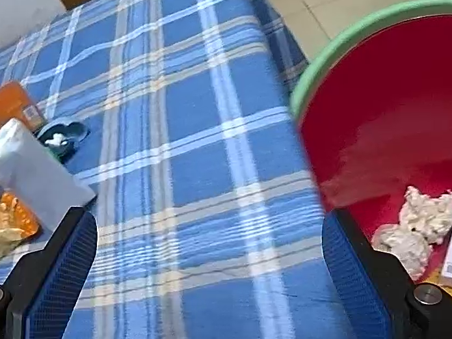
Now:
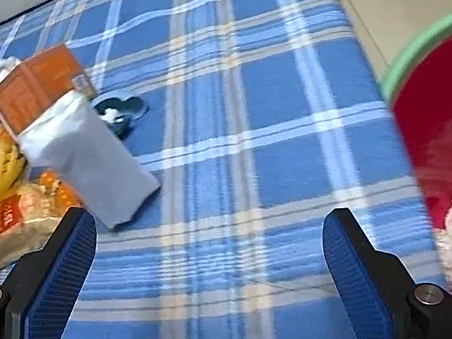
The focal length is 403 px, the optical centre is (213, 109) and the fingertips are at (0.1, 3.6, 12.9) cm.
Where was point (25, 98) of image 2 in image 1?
out of view
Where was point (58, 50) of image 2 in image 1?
[11, 85]
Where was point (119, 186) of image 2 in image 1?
[56, 196]
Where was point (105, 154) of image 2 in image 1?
[42, 170]
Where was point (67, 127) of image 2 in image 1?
[8, 148]
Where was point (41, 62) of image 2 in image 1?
out of view
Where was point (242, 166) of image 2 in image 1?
[161, 174]
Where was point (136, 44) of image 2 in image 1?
[83, 75]
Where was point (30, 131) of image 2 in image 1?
out of view
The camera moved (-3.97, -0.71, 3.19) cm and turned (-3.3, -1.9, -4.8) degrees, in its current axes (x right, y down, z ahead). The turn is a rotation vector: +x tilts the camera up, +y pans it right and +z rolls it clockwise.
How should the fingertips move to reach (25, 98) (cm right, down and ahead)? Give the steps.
In image 1: out of view, so can't triangulate
Depth by eye: about 22.4 cm
Right of the camera: about -11.3 cm
Down from the camera: about -0.7 cm
From the fingertips = (right, down, depth) - fingertips = (-11.3, -0.7, 22.4) - (0.1, 3.6, 12.9) = (-11.4, -4.3, 9.5) cm
Between the fingers? no
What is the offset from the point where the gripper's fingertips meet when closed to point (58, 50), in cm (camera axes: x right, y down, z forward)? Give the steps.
In image 1: (11, 85)
Lens distortion: too large to triangulate
Depth by eye: about 24.3 cm
Right of the camera: about -9.9 cm
Down from the camera: about -3.8 cm
From the fingertips = (right, down, depth) - fingertips = (-9.9, -3.8, 24.3) - (0.1, 3.6, 12.9) = (-10.0, -7.4, 11.4) cm
Between the fingers? no
